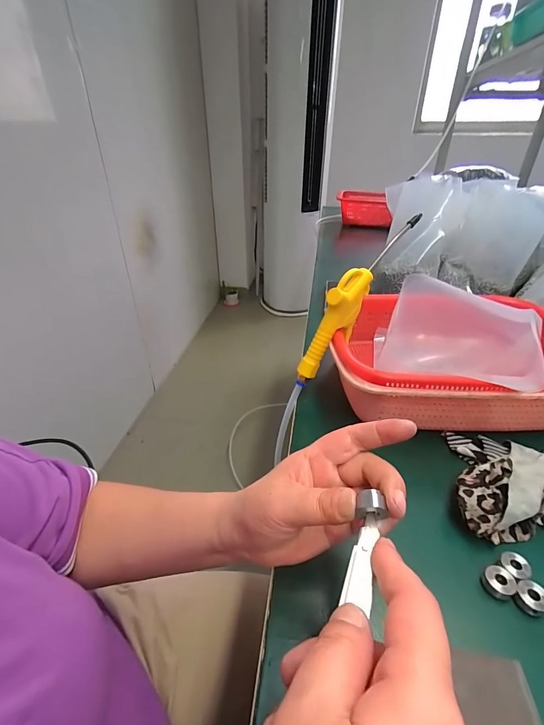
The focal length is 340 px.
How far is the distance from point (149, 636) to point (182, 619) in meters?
0.06

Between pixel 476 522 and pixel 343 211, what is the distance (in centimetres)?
115.9

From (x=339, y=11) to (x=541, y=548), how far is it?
1.57 metres

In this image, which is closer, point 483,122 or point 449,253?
point 449,253

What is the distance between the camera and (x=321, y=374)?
48.7cm

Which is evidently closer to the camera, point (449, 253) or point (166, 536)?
point (166, 536)

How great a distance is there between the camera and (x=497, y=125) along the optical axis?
1927mm

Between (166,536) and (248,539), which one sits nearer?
(248,539)

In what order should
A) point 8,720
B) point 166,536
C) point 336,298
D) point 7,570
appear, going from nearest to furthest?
1. point 8,720
2. point 7,570
3. point 166,536
4. point 336,298

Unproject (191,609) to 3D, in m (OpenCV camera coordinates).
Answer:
(-0.099, 0.304, 0.424)

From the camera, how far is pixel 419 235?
0.59 m

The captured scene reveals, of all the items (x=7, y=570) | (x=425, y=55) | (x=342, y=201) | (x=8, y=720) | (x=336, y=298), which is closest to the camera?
(x=8, y=720)

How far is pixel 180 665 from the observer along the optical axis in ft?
1.25

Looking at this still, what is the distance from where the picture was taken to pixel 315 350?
1.300ft

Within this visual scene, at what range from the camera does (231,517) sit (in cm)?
24.6

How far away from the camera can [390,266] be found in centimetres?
62.2

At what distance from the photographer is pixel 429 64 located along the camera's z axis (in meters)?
1.62

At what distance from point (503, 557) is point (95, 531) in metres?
0.32

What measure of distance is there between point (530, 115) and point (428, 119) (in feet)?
1.98

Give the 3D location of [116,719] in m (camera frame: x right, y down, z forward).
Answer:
(-0.119, 0.274, 0.264)

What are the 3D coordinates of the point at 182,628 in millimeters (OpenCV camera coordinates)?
(-106, 316, 408)

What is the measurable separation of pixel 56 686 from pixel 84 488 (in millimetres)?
142

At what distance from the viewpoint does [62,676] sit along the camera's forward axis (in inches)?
7.44
